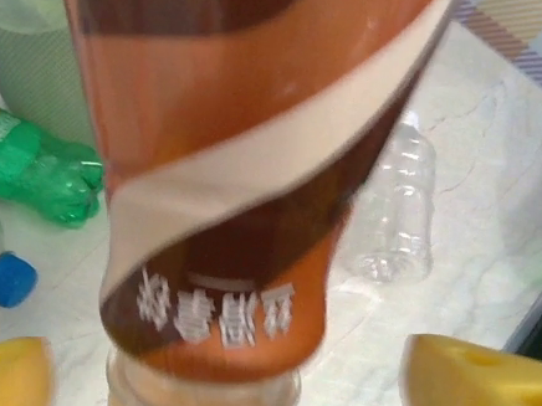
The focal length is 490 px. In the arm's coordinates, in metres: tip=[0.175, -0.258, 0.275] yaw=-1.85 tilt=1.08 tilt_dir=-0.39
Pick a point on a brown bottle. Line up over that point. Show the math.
Brown bottle: pixel (259, 21)
Spot straight below the gripper: (227, 363)
Gap right in the picture ≈ -0.009 m, ignoring height (the point only appears right of the landing spot because of the viewpoint)
Gap up in the picture ≈ 0.021 m
Picture right, in the arm's axes = (cos(yaw), sin(yaw)) = (cos(-1.85), sin(-1.85)) = (-0.276, -0.961)
Picture up, in the arm's axes = (-sin(yaw), cos(yaw)) = (0.961, -0.276)
Move = gap right × picture right + gap up × picture up = -0.009 × (-0.276, -0.961) + 0.021 × (0.961, -0.276) = (0.023, 0.003) m
Goal = tip + move = (0.175, -0.258) + (0.023, 0.003) = (0.198, -0.255) m
Distance to move = √(0.023² + 0.003²) = 0.023 m
Already lined up (within 0.02 m)? 0.023 ≥ 0.02, so no
